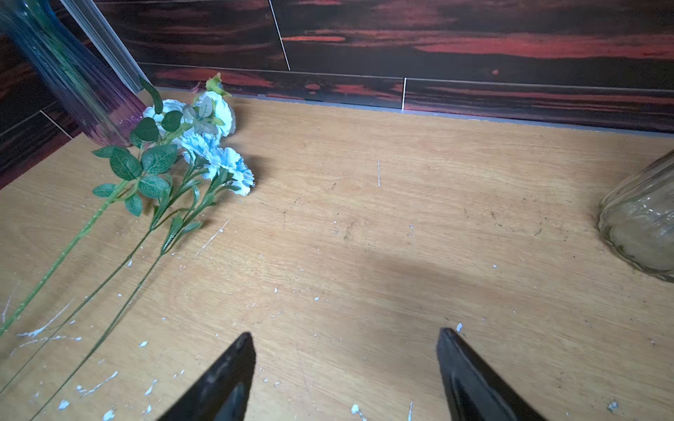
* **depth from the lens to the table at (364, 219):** 12 inches.
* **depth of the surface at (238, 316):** 10 inches.
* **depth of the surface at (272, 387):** 8 inches.
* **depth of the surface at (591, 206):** 11 inches.
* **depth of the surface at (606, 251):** 10 inches.
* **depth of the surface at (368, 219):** 12 inches.
